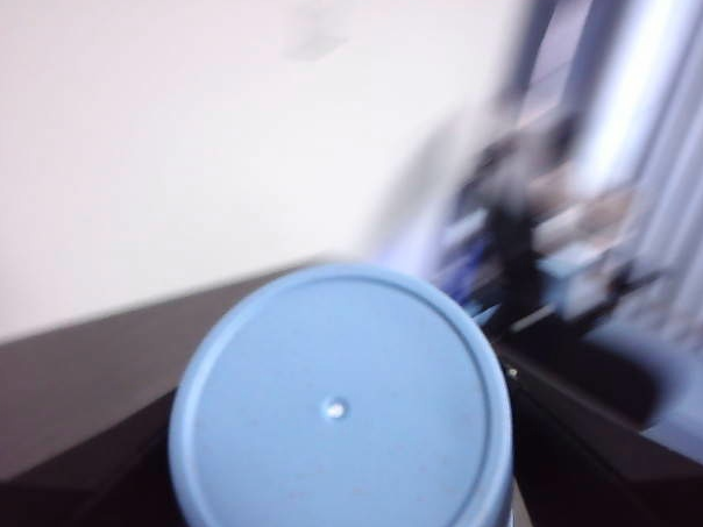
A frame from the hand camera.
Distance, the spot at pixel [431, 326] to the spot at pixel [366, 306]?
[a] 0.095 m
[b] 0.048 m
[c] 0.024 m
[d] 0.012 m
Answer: d
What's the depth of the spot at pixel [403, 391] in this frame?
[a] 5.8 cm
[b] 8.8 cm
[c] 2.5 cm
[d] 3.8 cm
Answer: b
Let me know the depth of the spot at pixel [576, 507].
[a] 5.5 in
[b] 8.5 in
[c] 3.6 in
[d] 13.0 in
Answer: c
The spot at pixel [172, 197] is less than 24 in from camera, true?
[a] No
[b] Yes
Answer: a
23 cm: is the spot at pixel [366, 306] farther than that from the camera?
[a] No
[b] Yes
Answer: a
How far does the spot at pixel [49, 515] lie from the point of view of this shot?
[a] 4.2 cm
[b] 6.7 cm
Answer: b
